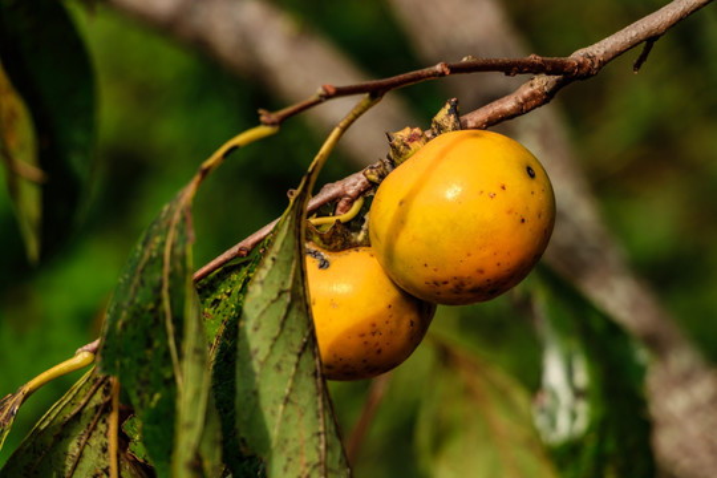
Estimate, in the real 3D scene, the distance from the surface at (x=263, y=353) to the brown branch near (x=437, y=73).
6.9 centimeters

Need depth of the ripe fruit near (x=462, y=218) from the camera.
28.9 centimeters

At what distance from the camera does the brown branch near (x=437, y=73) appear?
28.2 centimeters

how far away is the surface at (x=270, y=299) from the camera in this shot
28.4 centimeters

